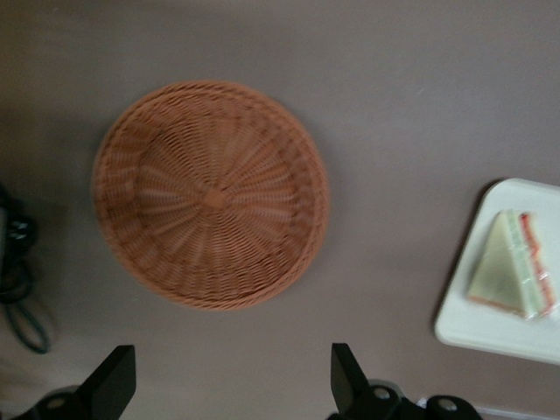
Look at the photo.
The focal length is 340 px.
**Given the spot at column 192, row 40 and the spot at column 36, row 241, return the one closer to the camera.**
spot at column 192, row 40

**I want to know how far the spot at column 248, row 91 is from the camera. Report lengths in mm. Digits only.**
381

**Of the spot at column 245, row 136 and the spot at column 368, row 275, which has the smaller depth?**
spot at column 245, row 136

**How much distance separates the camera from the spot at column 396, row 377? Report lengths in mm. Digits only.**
563

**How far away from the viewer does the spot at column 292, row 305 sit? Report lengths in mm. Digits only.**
524

